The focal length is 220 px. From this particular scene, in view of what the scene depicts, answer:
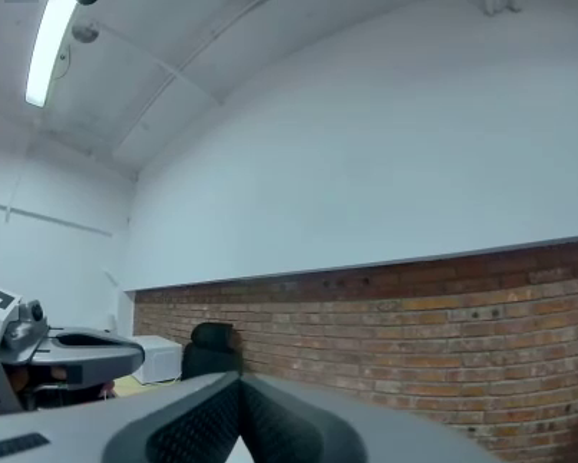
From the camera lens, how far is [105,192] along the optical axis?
2021mm

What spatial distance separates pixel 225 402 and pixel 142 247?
7.343ft

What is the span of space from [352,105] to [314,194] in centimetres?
54.3

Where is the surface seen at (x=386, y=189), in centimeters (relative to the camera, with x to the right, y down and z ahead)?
(40.4, -17.8, 89.2)

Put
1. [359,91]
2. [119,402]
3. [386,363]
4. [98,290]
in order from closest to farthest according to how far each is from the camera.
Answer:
[119,402], [386,363], [359,91], [98,290]

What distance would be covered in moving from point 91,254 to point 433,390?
2.92m

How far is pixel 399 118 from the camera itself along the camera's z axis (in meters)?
0.96

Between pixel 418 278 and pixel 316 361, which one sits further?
pixel 316 361

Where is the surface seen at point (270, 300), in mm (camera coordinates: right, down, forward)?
(-98, 378, 1150)

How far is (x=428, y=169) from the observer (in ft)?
2.73

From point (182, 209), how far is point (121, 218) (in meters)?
1.24

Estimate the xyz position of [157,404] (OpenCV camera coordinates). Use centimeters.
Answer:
(-4.8, 6.4, 5.6)

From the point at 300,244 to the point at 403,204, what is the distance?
1.535ft

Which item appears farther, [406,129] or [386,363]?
[406,129]

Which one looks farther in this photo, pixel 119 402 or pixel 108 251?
pixel 108 251

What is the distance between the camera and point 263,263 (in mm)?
1078

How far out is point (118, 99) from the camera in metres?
1.54

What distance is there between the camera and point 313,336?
0.97m

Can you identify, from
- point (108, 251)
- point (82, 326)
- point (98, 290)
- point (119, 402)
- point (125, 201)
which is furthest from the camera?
point (125, 201)

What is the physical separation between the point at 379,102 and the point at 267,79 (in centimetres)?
94.3

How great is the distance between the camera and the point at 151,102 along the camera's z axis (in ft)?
5.41

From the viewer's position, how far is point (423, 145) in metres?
0.87

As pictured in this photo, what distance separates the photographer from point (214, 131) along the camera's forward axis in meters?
1.70
